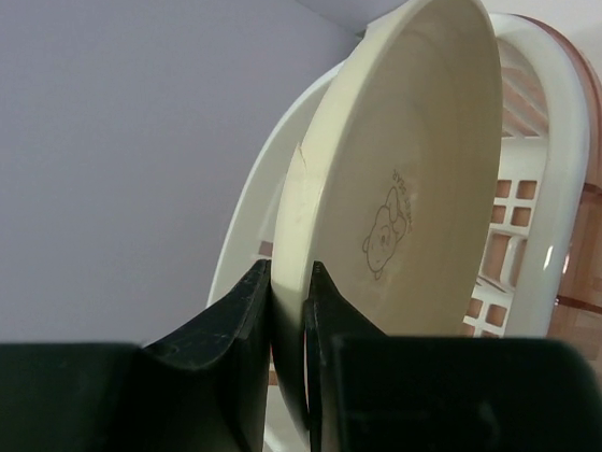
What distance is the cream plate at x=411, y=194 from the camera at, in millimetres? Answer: 204
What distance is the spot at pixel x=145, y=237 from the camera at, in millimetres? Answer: 538
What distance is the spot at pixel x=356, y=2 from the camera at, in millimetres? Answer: 566
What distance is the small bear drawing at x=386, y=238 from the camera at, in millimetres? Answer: 192
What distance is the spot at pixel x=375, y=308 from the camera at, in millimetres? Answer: 195
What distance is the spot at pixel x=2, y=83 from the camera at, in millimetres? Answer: 456
